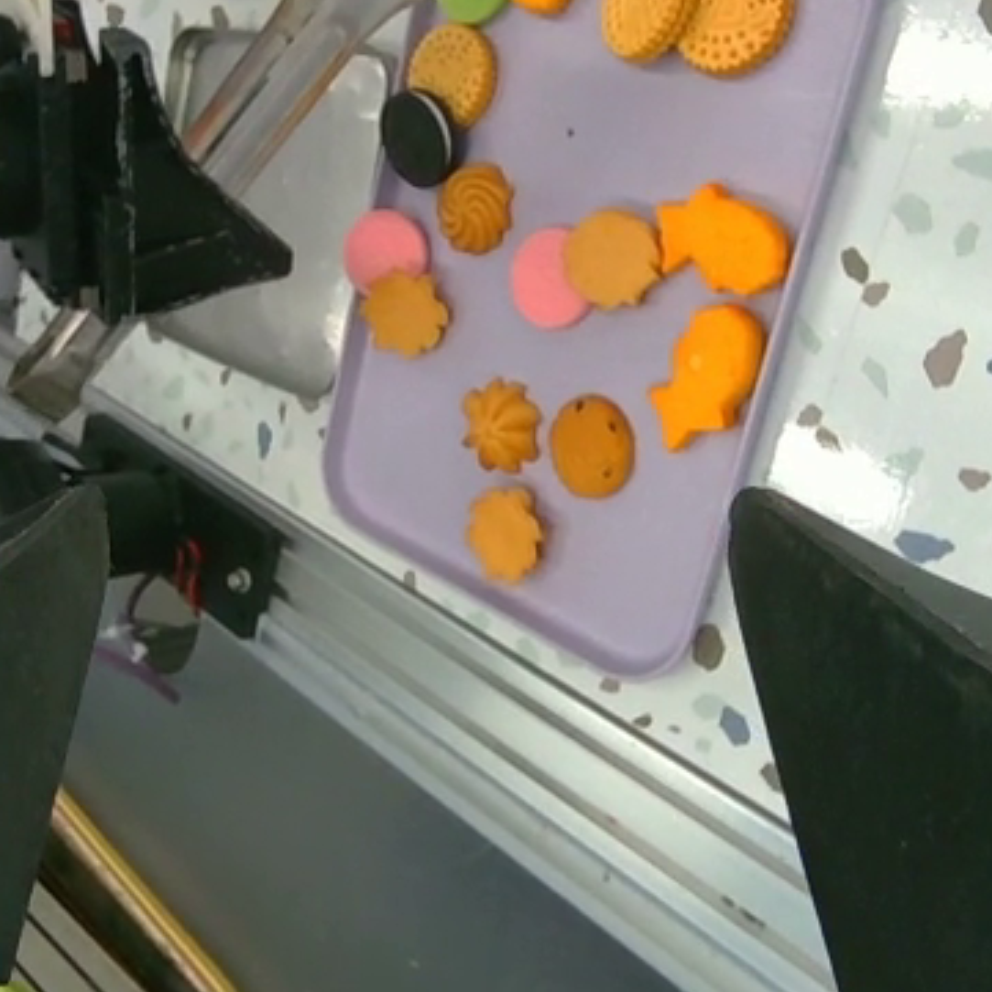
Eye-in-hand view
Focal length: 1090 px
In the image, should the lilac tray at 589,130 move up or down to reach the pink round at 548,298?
down

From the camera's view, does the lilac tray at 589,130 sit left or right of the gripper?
right

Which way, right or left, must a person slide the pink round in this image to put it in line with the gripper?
left

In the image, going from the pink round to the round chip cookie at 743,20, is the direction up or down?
up

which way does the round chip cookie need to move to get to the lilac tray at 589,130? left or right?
left

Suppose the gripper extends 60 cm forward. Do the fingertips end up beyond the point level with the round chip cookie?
yes

